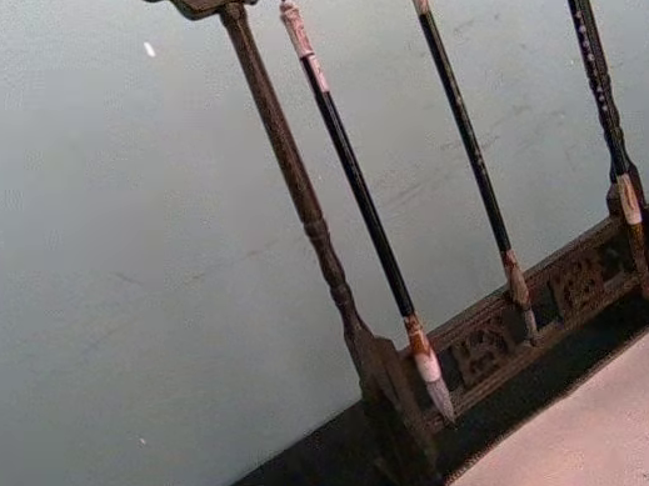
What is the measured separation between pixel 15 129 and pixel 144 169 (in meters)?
0.089

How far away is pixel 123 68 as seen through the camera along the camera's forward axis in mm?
351

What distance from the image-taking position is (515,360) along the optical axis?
28.8 centimetres

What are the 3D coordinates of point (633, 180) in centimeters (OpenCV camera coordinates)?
(19.7, -4.0, 31.9)

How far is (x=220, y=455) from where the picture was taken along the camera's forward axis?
409mm

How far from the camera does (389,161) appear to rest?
43.7 cm

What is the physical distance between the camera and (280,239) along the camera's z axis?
0.409 metres

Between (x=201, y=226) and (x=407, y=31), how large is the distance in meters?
0.244

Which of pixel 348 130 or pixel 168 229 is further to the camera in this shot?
pixel 348 130

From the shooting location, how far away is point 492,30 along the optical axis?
462 mm

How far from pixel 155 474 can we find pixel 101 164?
249mm

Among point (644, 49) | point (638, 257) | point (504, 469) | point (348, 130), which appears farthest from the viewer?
point (644, 49)

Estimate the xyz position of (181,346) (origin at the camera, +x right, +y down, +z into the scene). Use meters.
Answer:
(-0.114, 0.083, 0.389)

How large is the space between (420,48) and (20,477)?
1.552 feet

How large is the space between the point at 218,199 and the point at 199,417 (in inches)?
7.07

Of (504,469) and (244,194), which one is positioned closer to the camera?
(504,469)

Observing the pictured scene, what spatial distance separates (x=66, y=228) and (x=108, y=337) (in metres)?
0.088

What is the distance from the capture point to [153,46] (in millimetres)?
356

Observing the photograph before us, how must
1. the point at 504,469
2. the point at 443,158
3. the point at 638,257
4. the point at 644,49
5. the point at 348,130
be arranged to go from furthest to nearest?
1. the point at 644,49
2. the point at 443,158
3. the point at 348,130
4. the point at 638,257
5. the point at 504,469

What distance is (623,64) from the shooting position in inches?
20.75

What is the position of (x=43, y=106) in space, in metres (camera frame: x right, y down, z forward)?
(-0.197, -0.095, 0.335)

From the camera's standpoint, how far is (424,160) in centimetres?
45.0

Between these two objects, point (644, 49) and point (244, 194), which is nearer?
point (244, 194)
